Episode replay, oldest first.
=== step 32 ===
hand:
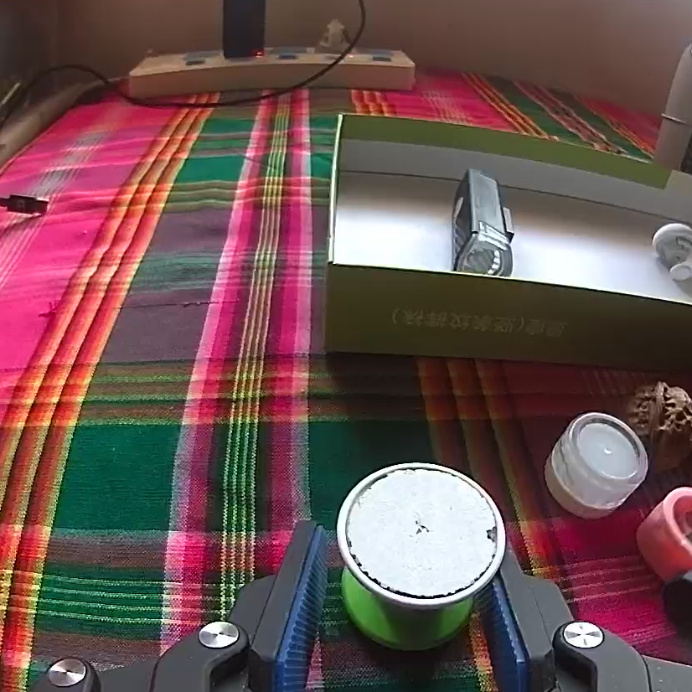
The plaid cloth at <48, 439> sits 135 mm from the camera.
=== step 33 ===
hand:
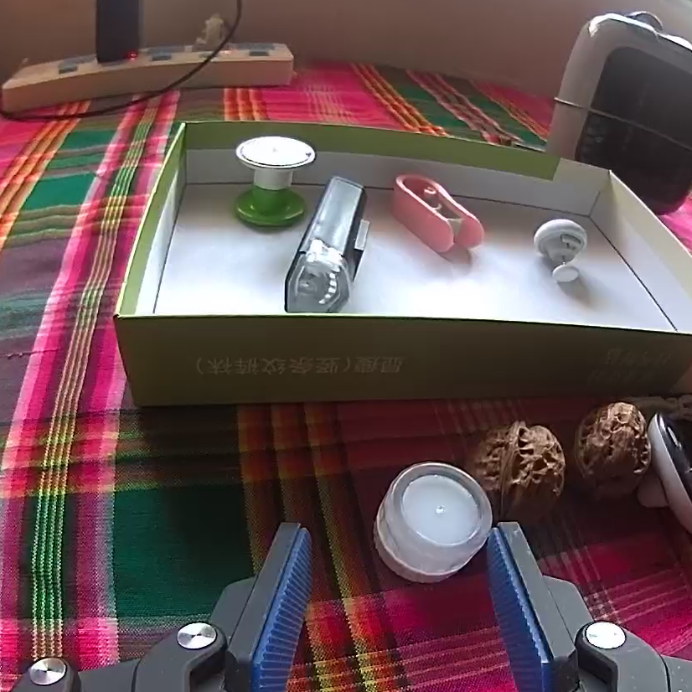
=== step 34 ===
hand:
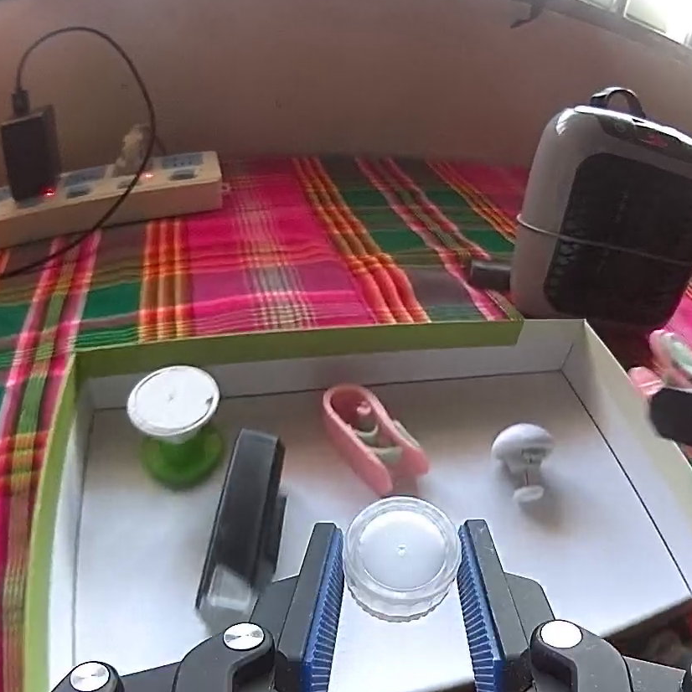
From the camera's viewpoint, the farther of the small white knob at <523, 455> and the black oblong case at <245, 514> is the small white knob.
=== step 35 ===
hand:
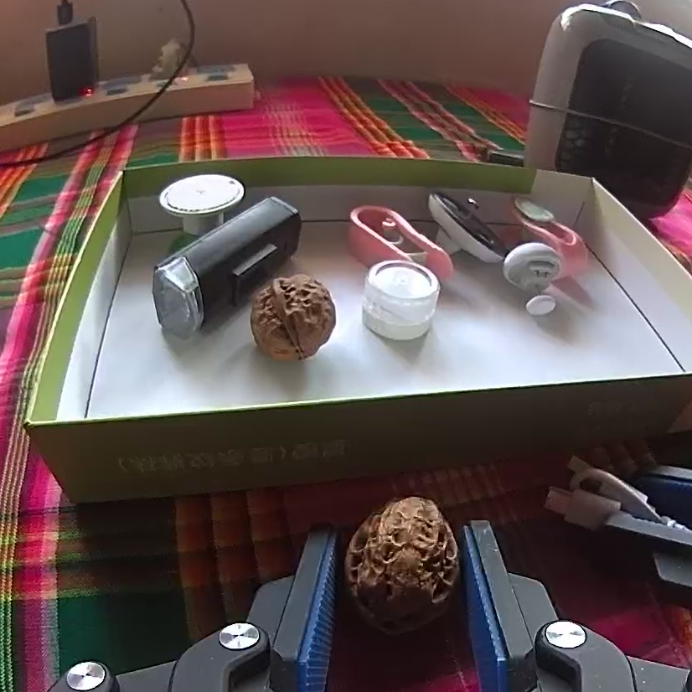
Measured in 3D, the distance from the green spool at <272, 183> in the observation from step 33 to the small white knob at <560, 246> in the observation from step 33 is 134 mm.
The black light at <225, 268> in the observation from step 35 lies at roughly 167 mm from the camera.
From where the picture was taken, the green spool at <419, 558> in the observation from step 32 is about 96 mm away.
